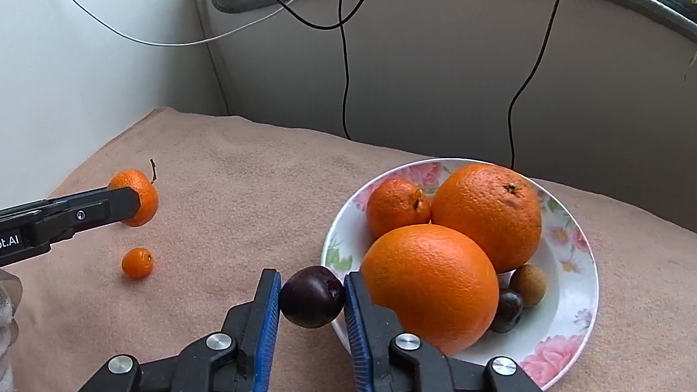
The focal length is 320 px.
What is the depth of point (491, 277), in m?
0.13
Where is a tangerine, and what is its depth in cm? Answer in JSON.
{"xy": [433, 275], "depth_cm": 12.5}
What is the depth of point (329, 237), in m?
0.20
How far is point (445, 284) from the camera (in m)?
0.12
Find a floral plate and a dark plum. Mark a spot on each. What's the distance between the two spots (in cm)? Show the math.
Floral plate: pixel (552, 332), depth ≈ 13.2 cm
Dark plum: pixel (313, 292), depth ≈ 11.0 cm
Difference in the image plane ≈ 14.2 cm
Depth difference = 13.2 - 11.0 = 2.2 cm
Distance = sqrt(difference in the image plane^2 + depth difference^2) = sqrt(14.2^2 + 2.2^2) = 14.4 cm
